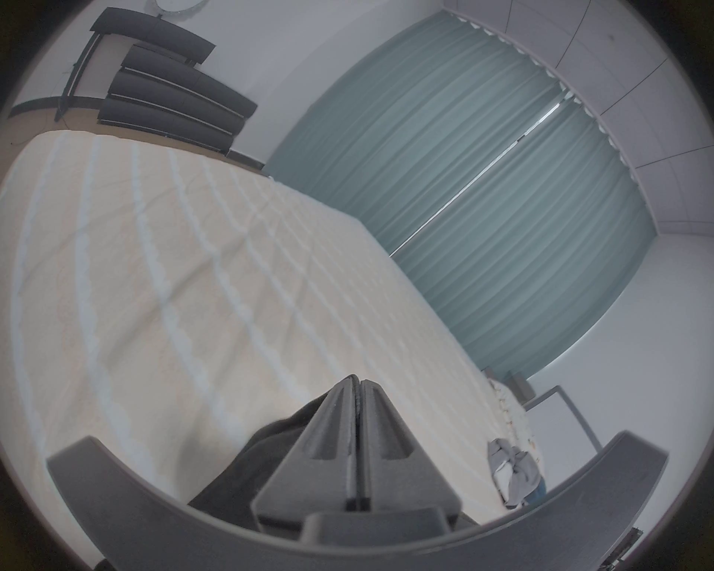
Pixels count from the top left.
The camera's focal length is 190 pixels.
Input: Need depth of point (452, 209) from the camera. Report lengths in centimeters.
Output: 131.5 centimeters
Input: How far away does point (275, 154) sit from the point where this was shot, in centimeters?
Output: 171.1 centimeters
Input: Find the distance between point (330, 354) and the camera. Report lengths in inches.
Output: 10.5 inches
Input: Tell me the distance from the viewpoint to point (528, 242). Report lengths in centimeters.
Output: 115.2 centimeters
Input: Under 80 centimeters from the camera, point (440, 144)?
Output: no
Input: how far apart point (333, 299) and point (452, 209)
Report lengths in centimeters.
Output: 136.4 centimeters
